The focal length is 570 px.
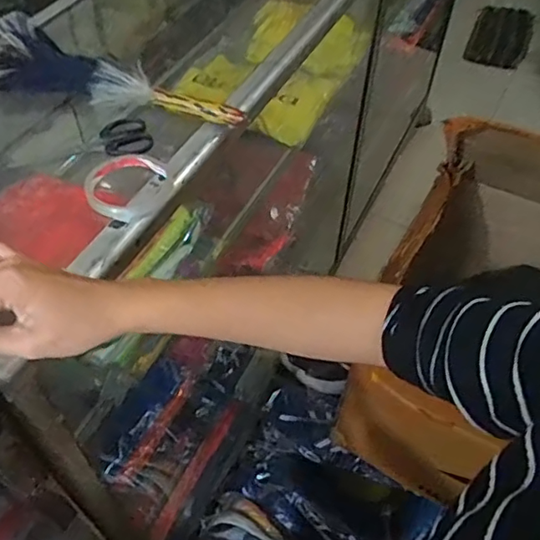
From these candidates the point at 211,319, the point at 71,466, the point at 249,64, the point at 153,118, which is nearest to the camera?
the point at 211,319

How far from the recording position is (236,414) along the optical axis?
1.322 metres

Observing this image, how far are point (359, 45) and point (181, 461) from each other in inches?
38.08

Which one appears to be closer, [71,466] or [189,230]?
[71,466]

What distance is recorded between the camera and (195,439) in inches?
50.59

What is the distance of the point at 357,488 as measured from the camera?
1.236 m

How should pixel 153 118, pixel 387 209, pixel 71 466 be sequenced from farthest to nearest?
pixel 387 209 → pixel 153 118 → pixel 71 466

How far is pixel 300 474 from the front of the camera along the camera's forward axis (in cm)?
123.4

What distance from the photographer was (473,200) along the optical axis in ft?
3.587

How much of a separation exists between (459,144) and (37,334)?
2.566ft

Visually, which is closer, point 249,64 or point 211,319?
point 211,319

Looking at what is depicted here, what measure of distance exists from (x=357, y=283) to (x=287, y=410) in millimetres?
910

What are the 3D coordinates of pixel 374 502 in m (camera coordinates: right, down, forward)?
(0.227, 0.504, 1.239)

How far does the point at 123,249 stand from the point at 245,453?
93.9 cm

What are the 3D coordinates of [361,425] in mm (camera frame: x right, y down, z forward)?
(142, 242, 887)

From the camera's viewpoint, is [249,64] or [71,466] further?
[249,64]

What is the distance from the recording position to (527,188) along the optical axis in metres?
1.021

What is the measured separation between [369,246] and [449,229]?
0.873 m

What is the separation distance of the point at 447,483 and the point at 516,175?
52.8 cm

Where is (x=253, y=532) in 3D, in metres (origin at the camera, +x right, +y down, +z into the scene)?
(-0.032, 0.519, 1.133)

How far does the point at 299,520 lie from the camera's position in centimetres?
118.5

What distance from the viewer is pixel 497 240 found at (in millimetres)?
1155

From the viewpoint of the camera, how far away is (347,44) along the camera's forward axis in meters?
1.153
